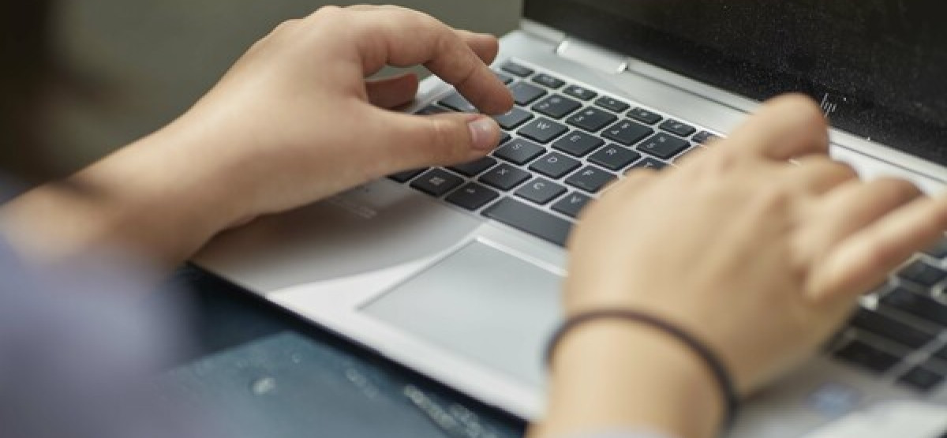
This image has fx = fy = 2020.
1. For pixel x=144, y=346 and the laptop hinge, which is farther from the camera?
the laptop hinge
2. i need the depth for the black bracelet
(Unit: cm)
68.4 cm
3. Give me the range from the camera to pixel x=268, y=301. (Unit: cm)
79.6 cm
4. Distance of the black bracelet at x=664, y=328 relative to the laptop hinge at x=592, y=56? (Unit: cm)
29.7 cm
